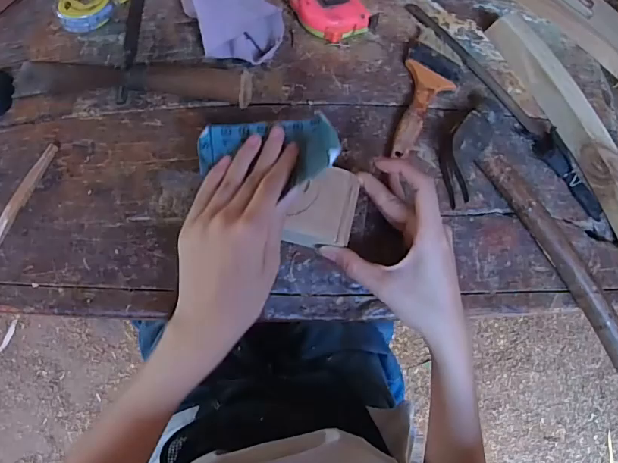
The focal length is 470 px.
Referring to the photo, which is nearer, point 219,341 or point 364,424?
point 219,341

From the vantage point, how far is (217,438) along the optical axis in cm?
43.0

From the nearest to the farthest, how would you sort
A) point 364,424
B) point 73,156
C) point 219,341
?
point 219,341, point 73,156, point 364,424

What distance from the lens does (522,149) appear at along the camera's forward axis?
45.6 centimetres

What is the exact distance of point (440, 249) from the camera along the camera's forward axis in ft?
1.105

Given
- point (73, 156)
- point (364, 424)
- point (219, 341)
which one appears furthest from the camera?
point (364, 424)

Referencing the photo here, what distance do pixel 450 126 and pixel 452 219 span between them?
0.325 ft

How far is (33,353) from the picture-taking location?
110.2 centimetres

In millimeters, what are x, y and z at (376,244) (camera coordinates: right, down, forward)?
(59, 11, 404)

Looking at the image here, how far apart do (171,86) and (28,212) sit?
0.175 meters

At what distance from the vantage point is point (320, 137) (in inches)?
14.40

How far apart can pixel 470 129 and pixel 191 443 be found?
0.415 meters

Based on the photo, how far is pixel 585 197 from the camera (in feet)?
1.468

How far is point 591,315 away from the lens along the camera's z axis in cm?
39.7

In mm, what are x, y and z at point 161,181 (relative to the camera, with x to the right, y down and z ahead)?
(-127, -45, 387)

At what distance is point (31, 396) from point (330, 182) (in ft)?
3.772

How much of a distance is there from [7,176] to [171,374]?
24.3 cm

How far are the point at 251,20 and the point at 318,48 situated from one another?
0.237 feet

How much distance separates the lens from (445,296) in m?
0.341

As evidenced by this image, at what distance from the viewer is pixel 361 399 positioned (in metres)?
0.571

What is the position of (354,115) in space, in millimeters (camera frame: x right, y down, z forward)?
(46, -109, 432)

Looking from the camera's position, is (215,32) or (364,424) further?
(364,424)
